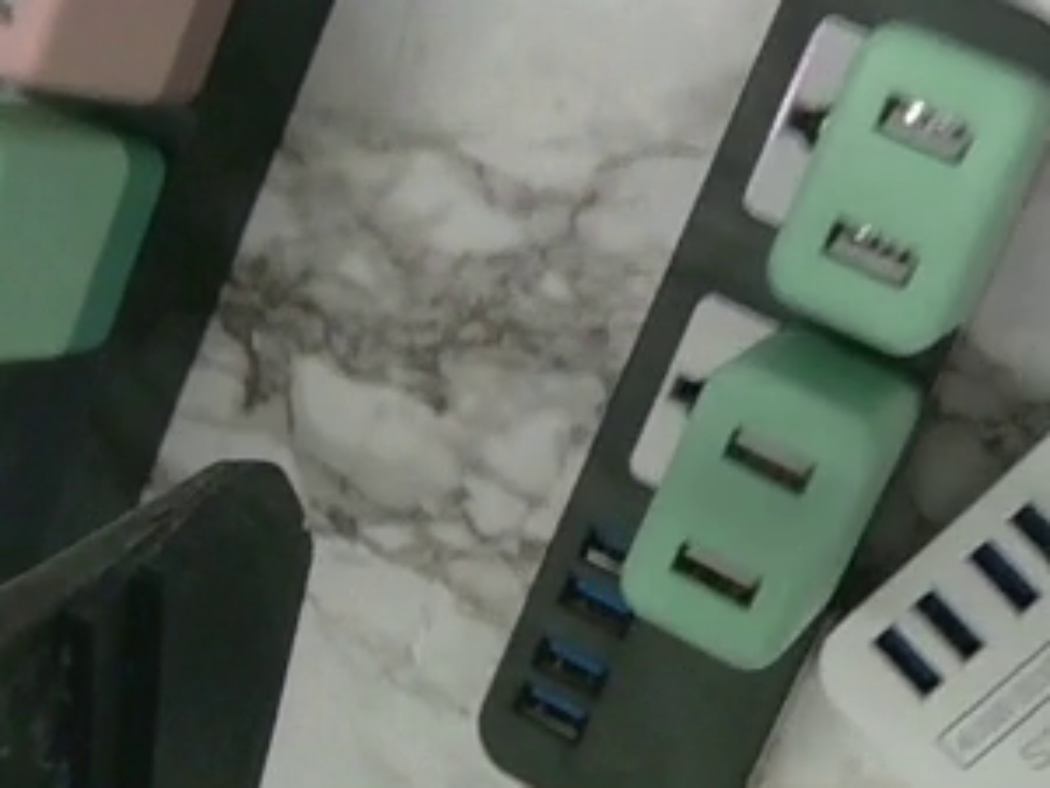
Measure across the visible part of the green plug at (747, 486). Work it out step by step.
Real size ≈ 2.8 cm
Edge pixels: (675, 451), (858, 540)
Size in the image = √((858 − 675)² + (540 − 451)²) = 203 px
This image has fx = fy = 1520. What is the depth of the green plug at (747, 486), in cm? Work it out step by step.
Distance = focal length × real size ÷ size in the image = 1520 × 2.8 ÷ 203 = 21.0 cm
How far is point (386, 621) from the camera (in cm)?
30.8
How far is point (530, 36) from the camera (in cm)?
29.1
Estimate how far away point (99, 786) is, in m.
0.10
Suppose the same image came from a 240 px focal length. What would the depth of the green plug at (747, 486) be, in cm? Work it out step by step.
Distance = focal length × real size ÷ size in the image = 240 × 2.8 ÷ 203 = 3.3 cm
